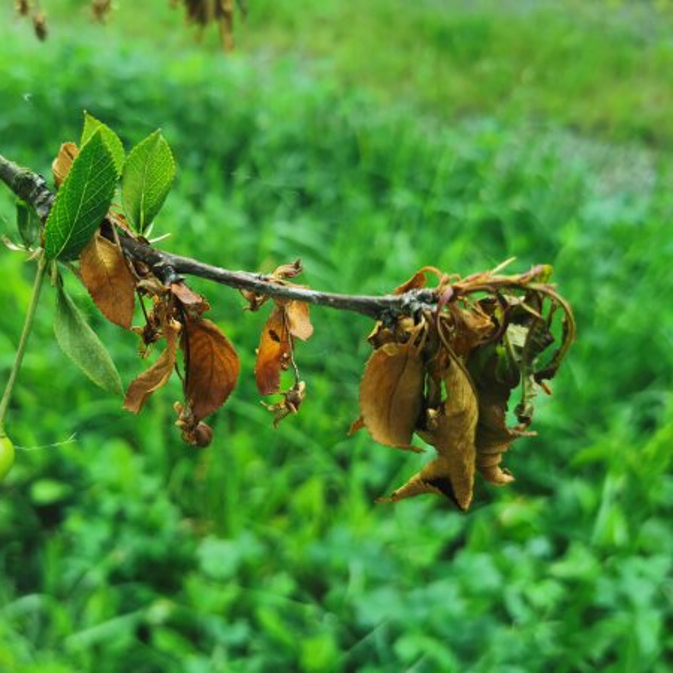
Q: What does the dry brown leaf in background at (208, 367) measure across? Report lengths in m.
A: 0.009 meters
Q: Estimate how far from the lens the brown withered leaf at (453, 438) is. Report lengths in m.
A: 0.245 meters
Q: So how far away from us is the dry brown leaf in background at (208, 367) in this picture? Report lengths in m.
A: 0.262 meters
